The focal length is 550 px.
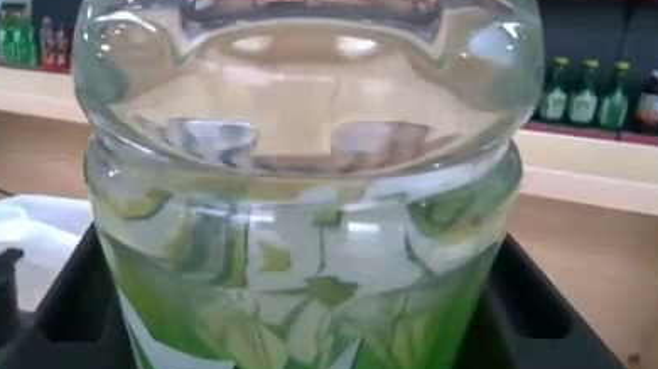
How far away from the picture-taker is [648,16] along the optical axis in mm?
1863

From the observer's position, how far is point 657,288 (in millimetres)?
480

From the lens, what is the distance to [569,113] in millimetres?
1838

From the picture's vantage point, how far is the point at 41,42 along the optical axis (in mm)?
2044

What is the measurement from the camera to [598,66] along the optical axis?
1.927 metres

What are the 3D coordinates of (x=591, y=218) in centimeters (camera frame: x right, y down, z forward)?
(21.7, 2.9, 49.5)

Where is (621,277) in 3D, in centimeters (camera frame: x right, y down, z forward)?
(24.0, 7.8, 49.2)

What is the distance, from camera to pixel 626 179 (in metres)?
0.392

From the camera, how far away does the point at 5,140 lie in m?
0.662

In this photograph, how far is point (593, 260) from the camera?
50.1 centimetres

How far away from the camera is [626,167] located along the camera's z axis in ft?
1.329

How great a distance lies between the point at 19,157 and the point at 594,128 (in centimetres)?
168.7

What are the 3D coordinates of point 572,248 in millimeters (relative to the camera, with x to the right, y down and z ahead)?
(207, 56, 505)
